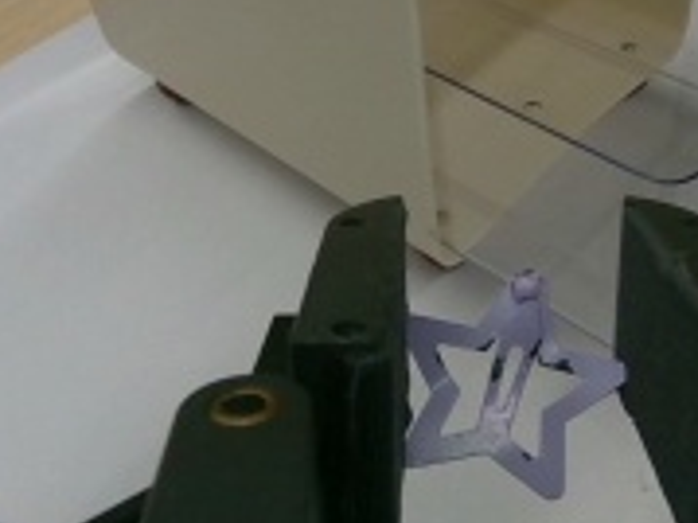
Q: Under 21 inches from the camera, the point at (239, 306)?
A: yep
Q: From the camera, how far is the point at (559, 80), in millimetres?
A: 265 millimetres
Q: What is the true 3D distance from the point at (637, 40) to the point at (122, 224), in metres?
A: 0.178 metres
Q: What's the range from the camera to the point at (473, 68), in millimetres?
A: 276 millimetres
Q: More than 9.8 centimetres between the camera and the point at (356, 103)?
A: yep
